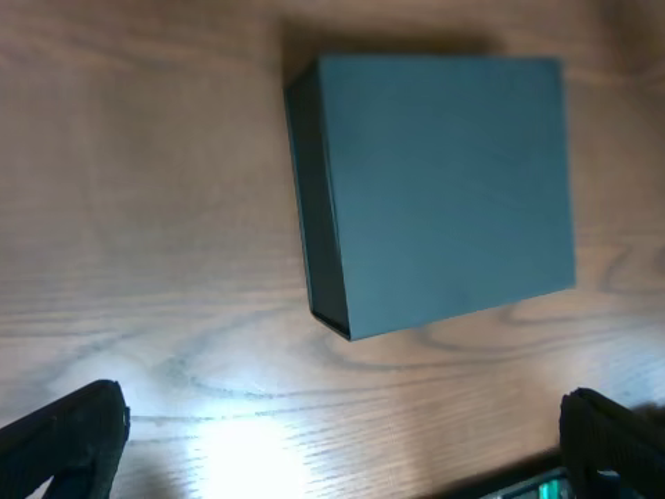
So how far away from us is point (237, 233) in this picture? 34.3 cm
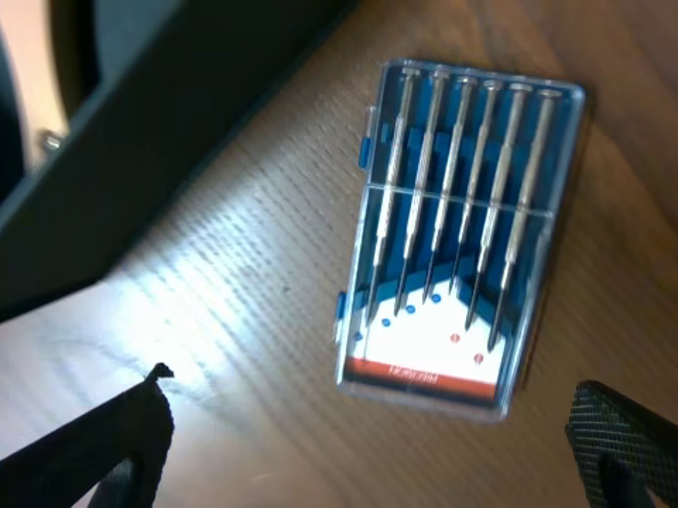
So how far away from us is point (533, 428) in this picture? 19.5 cm
